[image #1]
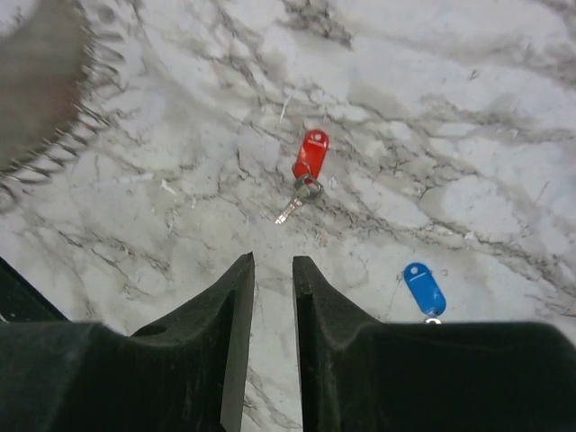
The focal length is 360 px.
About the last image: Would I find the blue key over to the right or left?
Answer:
right
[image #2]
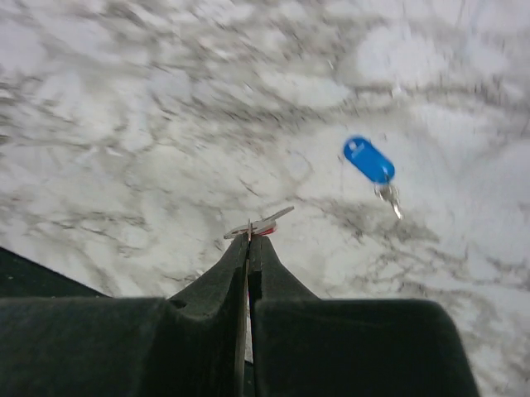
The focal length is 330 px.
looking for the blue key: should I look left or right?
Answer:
right
